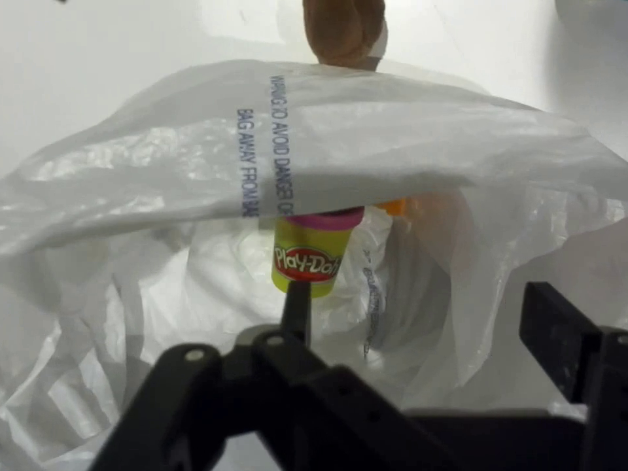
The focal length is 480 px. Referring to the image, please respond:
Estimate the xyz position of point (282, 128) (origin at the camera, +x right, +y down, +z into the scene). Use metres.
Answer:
(-0.012, -0.040, 0.180)

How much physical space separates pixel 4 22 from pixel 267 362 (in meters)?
0.284

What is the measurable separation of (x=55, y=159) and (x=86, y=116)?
141mm

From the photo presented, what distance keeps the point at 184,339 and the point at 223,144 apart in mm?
187

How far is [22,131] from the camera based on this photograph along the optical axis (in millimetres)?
304

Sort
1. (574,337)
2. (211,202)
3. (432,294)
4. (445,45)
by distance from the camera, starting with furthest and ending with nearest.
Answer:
(432,294) → (445,45) → (211,202) → (574,337)

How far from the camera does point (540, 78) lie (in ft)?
0.825

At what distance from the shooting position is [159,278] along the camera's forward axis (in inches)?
12.28

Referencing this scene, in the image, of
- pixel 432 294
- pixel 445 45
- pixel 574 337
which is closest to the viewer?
pixel 574 337

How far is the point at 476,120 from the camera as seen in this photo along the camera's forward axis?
18.9cm

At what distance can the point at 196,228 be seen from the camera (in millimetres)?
298

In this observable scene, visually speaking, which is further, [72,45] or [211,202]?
[72,45]

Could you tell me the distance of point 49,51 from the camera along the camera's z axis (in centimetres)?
28.5

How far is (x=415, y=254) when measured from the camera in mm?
284

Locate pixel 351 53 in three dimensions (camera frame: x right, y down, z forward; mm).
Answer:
(17, -82, 215)

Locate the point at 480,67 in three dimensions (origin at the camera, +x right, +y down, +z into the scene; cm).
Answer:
(8.9, -9.0, 25.4)

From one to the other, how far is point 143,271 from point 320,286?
12.3 cm

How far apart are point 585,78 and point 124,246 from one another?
277mm

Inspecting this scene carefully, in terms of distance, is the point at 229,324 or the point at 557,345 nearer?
the point at 557,345

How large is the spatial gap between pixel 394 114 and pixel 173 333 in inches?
8.48

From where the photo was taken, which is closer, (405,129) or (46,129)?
(405,129)

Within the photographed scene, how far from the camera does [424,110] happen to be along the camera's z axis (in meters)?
0.189

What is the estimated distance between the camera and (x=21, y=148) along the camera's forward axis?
0.308 meters
